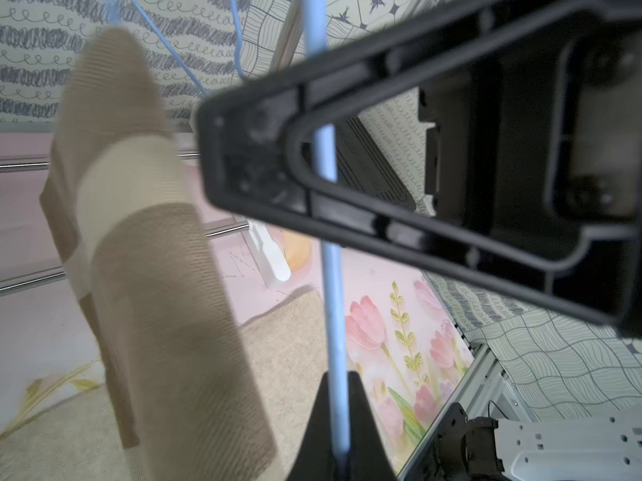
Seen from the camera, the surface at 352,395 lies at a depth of 81 mm.
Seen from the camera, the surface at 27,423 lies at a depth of 307 mm.
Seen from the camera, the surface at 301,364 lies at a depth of 442 mm.
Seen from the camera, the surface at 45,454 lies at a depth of 290 mm.
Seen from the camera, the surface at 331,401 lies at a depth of 64 mm.
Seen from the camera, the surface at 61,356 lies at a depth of 340 mm.
